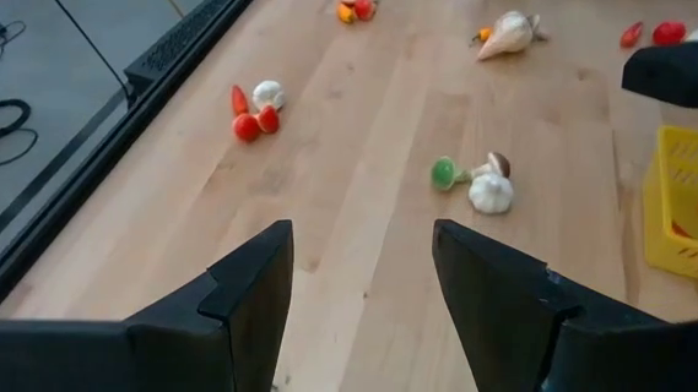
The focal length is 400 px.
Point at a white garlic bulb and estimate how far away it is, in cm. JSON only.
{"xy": [491, 191], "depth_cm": 34.0}
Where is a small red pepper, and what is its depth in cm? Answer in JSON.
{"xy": [671, 30], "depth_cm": 45.3}
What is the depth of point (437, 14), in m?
0.55
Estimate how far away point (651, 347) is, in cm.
4.3
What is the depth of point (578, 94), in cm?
43.4
